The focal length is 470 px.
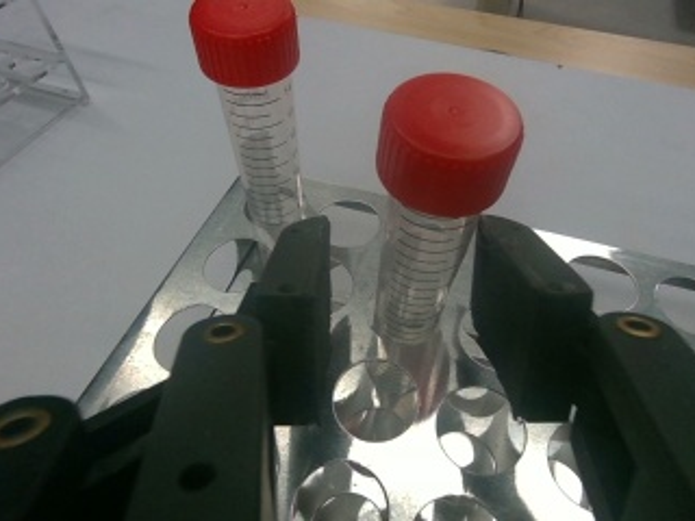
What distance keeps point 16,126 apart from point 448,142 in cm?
31.0

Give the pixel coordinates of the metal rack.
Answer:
[672, 305]

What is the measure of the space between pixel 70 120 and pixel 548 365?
1.037ft

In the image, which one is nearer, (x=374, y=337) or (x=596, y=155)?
(x=374, y=337)

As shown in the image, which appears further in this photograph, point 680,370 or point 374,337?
point 374,337

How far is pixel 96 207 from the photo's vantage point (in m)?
0.249

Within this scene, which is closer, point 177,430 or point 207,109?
point 177,430

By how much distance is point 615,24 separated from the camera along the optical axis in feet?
5.600

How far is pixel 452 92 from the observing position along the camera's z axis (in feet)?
0.226

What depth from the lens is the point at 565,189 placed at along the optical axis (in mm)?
242

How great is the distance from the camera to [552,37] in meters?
0.376

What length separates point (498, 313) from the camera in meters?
0.088

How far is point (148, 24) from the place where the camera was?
1.208 ft

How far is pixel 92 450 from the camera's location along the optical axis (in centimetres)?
6.3

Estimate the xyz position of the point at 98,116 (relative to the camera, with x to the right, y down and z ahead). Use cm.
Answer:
(-15.3, -8.9, 29.7)

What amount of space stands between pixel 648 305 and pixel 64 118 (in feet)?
1.065

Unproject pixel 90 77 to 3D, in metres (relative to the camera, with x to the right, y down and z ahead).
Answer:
(-0.174, -0.124, 0.324)

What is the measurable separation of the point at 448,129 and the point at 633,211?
0.210 meters
